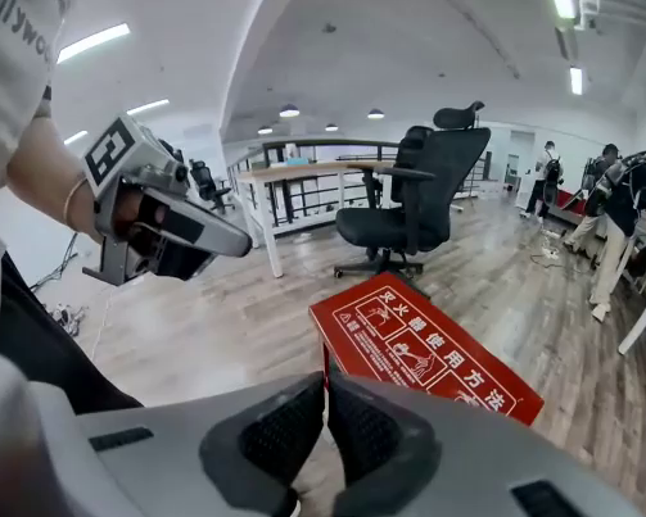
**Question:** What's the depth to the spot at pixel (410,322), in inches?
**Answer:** ~11.3 in.

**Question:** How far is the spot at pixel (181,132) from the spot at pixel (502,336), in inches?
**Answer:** ~276.3 in.

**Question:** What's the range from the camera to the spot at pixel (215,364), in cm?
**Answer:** ~79.0 cm.

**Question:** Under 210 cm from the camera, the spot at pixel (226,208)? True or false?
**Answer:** False.

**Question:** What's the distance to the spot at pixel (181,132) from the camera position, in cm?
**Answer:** ~417.6 cm.

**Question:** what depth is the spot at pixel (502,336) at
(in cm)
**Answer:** ~77.0 cm.

